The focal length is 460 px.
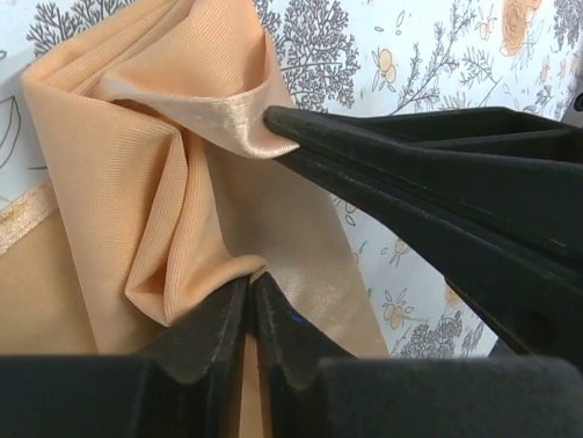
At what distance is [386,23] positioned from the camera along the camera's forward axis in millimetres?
206

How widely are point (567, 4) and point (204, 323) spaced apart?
0.42 meters

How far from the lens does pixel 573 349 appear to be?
92mm

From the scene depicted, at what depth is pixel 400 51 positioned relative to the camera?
21.8 centimetres

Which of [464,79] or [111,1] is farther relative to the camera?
[464,79]

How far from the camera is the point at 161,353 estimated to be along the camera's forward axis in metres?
0.08

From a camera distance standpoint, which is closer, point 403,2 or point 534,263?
point 534,263

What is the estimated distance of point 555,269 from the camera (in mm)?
95

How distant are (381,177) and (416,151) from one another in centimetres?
1.0

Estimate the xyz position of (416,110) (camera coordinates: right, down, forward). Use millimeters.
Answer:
(63, -55, 237)

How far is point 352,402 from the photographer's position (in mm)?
32

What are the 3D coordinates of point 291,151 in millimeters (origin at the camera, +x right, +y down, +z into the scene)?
(0, -18, 120)

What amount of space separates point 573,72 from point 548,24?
86mm

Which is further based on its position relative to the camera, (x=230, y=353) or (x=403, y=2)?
(x=403, y=2)

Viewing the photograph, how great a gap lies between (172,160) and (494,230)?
7.4 cm

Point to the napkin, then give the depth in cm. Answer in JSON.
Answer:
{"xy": [124, 162], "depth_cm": 10.2}

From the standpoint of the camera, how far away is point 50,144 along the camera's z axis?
0.10m

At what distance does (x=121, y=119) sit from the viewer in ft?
0.32
